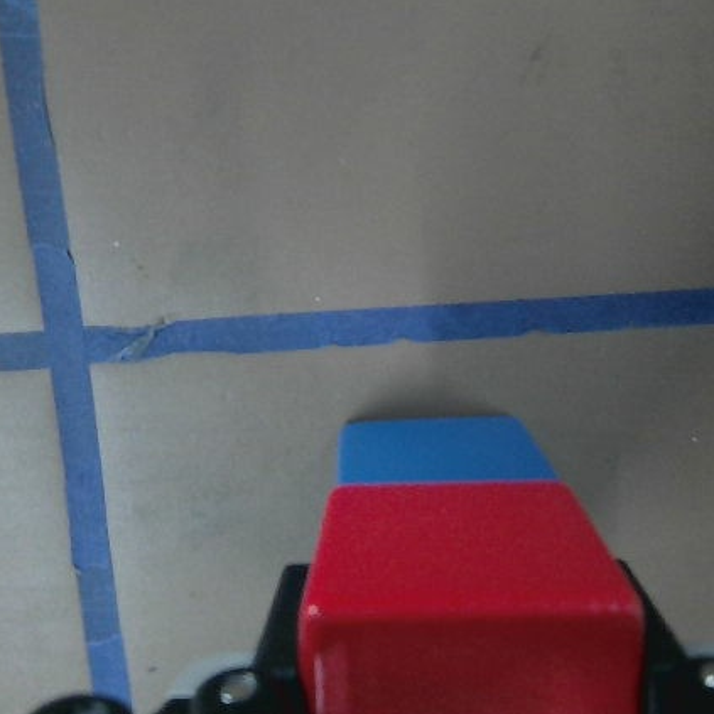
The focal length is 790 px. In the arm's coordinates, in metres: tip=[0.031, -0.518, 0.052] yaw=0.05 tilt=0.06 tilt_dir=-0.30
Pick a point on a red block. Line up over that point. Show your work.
Red block: at (465, 603)
Going straight down, the gripper lands at: (427, 502)
Error right in the picture ≈ -0.003 m
Error up in the picture ≈ 0.022 m, after correcting for the viewing angle (in raw pixels, the point is below the landing spot)
Picture right, in the arm's axes = (cos(yaw), sin(yaw)) = (cos(0.05), sin(0.05)) = (0.999, 0.050)
Picture up, in the arm's axes = (-sin(yaw), cos(yaw)) = (-0.050, 0.999)
Move = error right × picture right + error up × picture up = -0.003 × (0.999, 0.050) + 0.022 × (-0.050, 0.999) = (-0.004, 0.022) m
Goal = tip + move = (0.031, -0.518) + (-0.004, 0.022) = (0.027, -0.496) m
Distance to move = √((-0.004)² + 0.022²) = 0.022 m
Lined up already (within 0.02 m)? 0.022 ≥ 0.02, so no
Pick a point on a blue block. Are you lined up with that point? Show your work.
Blue block: at (471, 448)
Going straight down, the gripper lands at: (427, 502)
Error right in the picture ≈ 0.009 m
Error up in the picture ≈ 0.023 m
Picture right, in the arm's axes = (cos(yaw), sin(yaw)) = (cos(0.05), sin(0.05)) = (0.999, 0.050)
Picture up, in the arm's axes = (-sin(yaw), cos(yaw)) = (-0.050, 0.999)
Move = error right × picture right + error up × picture up = 0.009 × (0.999, 0.050) + 0.023 × (-0.050, 0.999) = (0.008, 0.023) m
Goal = tip + move = (0.031, -0.518) + (0.008, 0.023) = (0.039, -0.495) m
Distance to move = √(0.008² + 0.023²) = 0.024 m
Lined up (within 0.02 m)? 0.024 ≥ 0.02, so no
